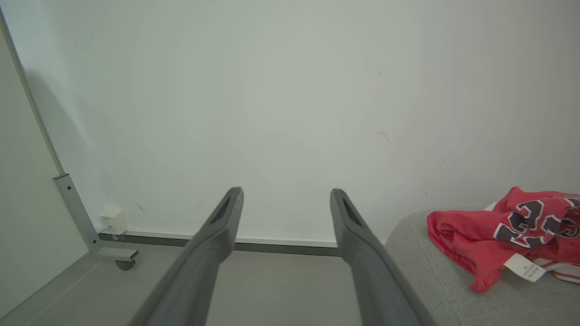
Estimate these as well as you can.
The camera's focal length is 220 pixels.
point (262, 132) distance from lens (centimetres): 65.9
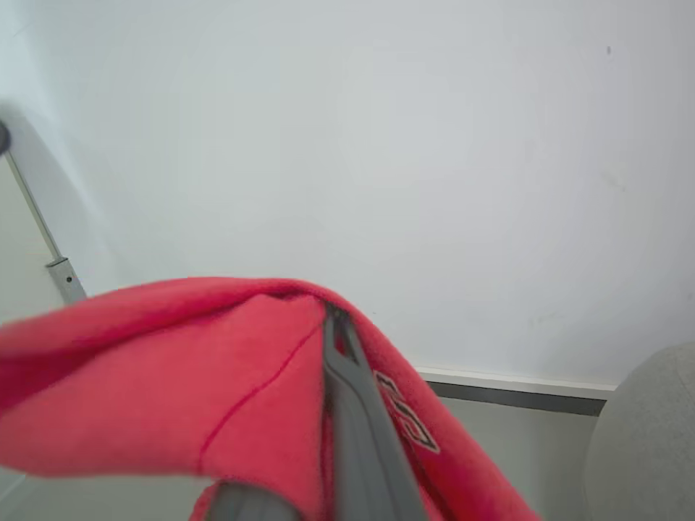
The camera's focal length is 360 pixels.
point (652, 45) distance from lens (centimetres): 42.4
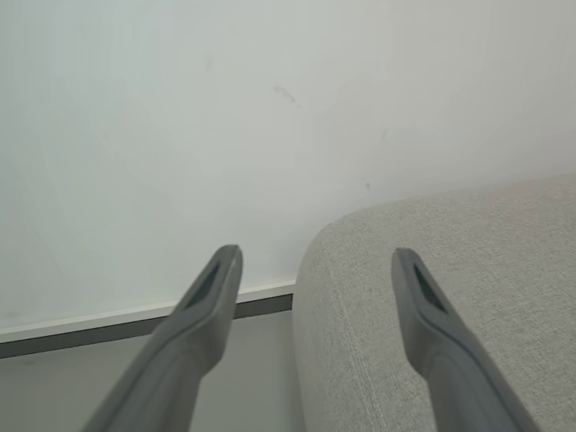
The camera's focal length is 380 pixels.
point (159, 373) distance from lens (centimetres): 7.1
